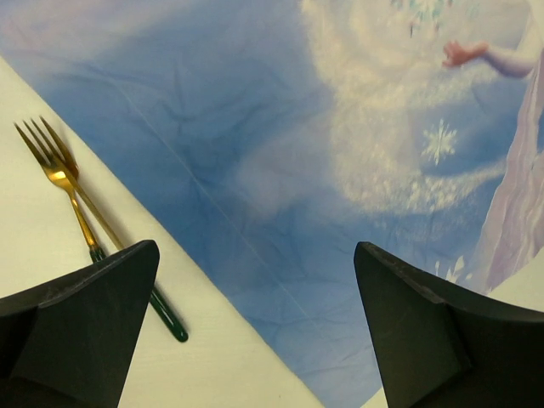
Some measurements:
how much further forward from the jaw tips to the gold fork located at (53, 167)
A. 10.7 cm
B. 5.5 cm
A
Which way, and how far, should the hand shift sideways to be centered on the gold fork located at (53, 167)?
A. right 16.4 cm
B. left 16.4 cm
B
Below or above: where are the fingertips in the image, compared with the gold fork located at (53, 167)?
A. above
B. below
B
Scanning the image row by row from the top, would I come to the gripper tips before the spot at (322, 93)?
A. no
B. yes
A
